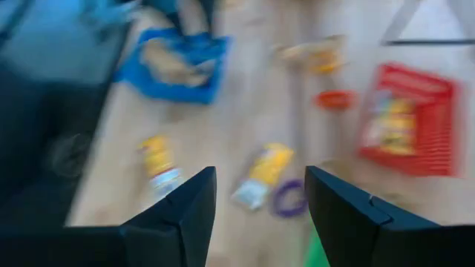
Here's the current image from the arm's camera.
TCP approach distance the blue basket at x=132, y=73 ... 11.9 inches
horizontal and vertical gripper correction for the blue basket at x=132, y=73 ... left by 7.5 inches; up by 0.4 inches
